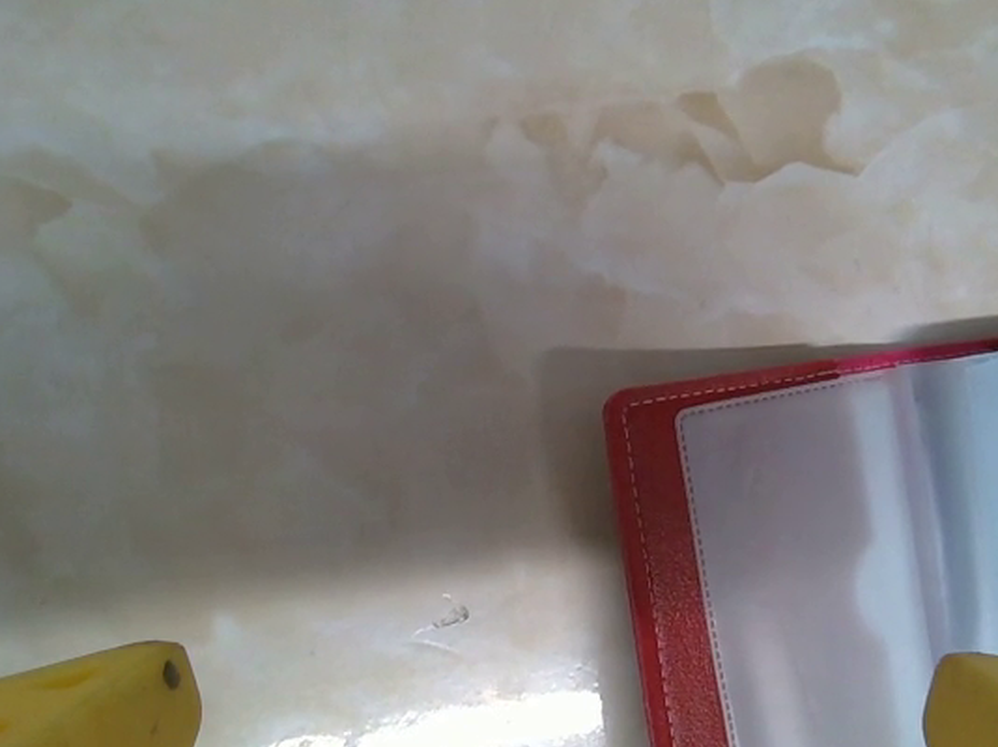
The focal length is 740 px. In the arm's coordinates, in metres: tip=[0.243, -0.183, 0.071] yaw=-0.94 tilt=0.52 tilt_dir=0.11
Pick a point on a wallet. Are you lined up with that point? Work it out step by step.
Wallet: pixel (836, 523)
Spot straight below the gripper: (481, 580)
Offset right in the image ≈ 0.078 m
Offset up in the image ≈ 0.011 m
Image right, in the arm's axes = (cos(yaw), sin(yaw)) = (cos(-0.94), sin(-0.94)) = (0.590, -0.808)
Image up, in the arm's axes = (-sin(yaw), cos(yaw)) = (0.808, 0.590)
Move = offset right · image right + offset up · image up = 0.078 · (0.590, -0.808) + 0.011 · (0.808, 0.590) = (0.055, -0.057) m
Goal = tip + move = (0.243, -0.183) + (0.055, -0.057) = (0.298, -0.240) m
Length of the move = √(0.055² + (-0.057)²) = 0.079 m
Lined up (within 0.02 m)? 0.079 ≥ 0.02, so no
